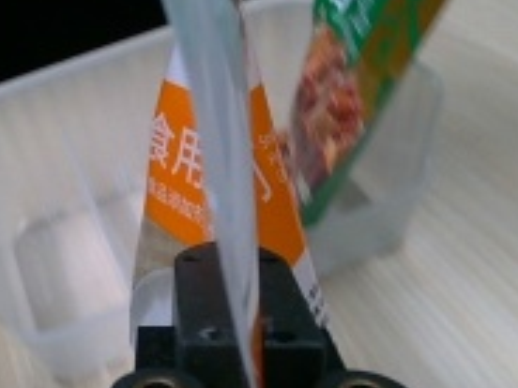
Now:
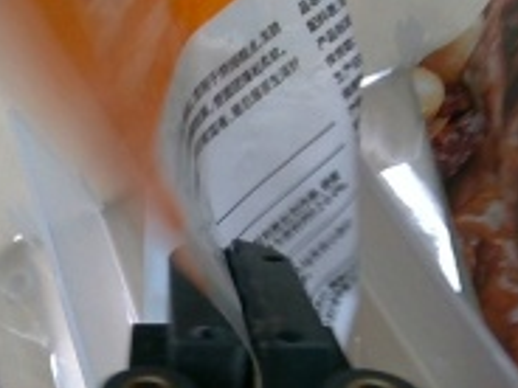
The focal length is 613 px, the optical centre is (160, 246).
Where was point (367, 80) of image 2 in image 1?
[239, 147]
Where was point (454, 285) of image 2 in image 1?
hidden
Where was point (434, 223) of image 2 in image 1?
hidden
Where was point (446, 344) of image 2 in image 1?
hidden
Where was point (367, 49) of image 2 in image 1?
[238, 130]
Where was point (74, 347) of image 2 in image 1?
[73, 267]
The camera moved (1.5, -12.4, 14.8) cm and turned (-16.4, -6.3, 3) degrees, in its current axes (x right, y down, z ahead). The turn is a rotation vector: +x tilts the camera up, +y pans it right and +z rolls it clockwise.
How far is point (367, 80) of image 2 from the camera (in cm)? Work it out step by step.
In image 1: (239, 147)
Lens distortion: small
With the camera's turn undone = (239, 147) rotated by (16.4, 6.3, -3) degrees = (309, -59)
Disparity in y = -59 - 80 = -139 px
Pixels from centre = -59 - 246 = -305 px
Depth = (focal length * move down - pixels from centre * move ahead) / disparity = (613 * (-12.4) - (-305) * 14.8) / (-139) = (-7601.2 - (-4514)) / (-139) = -3087.2 / (-139) = 22.2 cm
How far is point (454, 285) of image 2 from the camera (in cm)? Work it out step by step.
In image 1: hidden, so can't triangulate
Depth by eye ~ 18.0 cm
